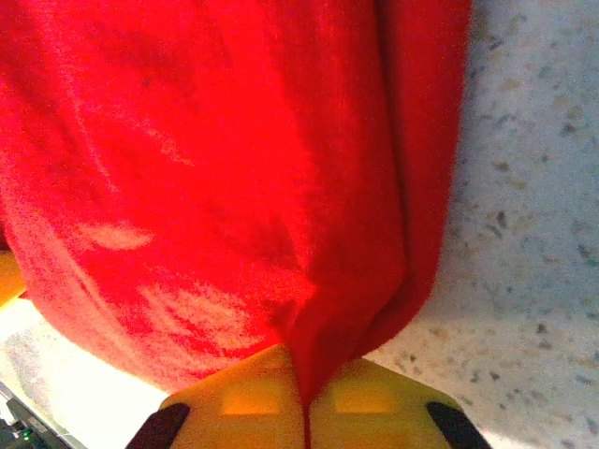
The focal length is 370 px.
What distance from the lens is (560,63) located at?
1.94 inches

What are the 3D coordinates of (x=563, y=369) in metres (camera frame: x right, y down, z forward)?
(0.047, 0.025, 0.065)

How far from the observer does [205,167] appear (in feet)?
0.28

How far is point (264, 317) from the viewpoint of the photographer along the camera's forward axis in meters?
0.10

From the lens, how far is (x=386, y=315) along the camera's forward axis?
79 millimetres

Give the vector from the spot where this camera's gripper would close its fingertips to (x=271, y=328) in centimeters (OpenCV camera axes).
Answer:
(-0.9, -0.8, 0.5)

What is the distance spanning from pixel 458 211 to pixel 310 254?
3.1 centimetres

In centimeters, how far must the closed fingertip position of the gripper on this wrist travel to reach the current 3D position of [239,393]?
2.8

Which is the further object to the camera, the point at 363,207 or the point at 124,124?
the point at 124,124

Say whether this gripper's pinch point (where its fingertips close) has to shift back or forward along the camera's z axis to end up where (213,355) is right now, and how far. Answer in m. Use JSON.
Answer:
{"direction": "forward", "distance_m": 0.025}

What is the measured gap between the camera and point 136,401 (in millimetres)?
209

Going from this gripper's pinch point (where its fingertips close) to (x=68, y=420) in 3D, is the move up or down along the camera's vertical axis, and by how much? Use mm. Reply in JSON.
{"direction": "down", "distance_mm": 152}

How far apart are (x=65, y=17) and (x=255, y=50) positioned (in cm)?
5.1

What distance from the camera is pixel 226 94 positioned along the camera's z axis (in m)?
0.07

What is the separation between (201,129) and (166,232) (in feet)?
0.12

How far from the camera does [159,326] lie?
0.410 feet

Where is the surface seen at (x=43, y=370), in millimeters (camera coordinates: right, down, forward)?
(-229, 127, 322)

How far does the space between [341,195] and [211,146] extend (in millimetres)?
32

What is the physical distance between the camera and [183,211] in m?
0.10

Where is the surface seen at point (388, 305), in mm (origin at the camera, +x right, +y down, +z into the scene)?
(19, 16, 78)

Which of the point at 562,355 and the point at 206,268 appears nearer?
the point at 562,355

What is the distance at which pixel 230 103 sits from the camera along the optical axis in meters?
0.07

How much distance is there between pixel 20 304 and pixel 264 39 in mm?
309
